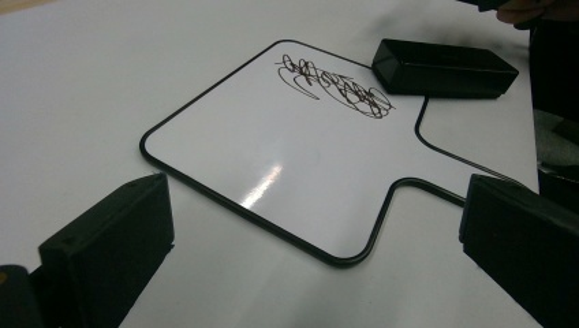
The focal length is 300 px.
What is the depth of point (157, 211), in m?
0.079
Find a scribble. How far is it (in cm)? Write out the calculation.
Position in the image: (301, 74)
Edges: (280, 67), (388, 111)
Span in the image = sqrt((388 - 280)^2 + (111 - 67)^2) = 117 px
Real span: about 10.6 cm
Depth = focal length * real span / span in the image = 300 * 10.6 / 117 = 27.2 cm
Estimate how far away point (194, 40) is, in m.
0.306
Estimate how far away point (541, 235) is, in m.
0.064
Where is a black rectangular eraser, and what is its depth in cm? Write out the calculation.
Position in the image: (443, 71)
Edges: (372, 64), (514, 79)
Span in the image = sqrt((514 - 372)^2 + (79 - 64)^2) = 143 px
Real span: about 12.9 cm
Depth = focal length * real span / span in the image = 300 * 12.9 / 143 = 27.1 cm
